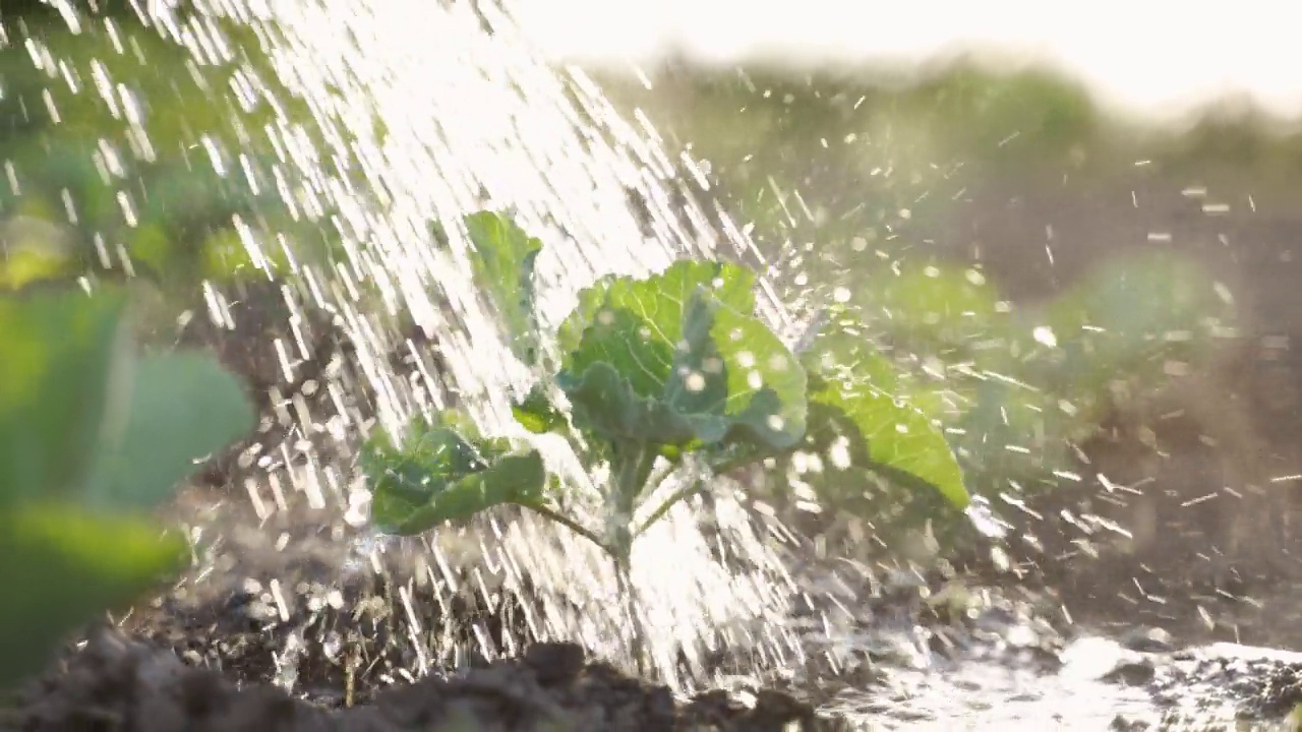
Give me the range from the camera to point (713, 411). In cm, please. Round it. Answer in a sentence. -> Its depth is about 55 cm.
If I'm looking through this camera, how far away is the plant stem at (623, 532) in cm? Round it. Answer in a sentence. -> It's roughly 58 cm from the lens.
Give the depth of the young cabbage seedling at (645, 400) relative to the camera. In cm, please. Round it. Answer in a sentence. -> Its depth is about 54 cm.
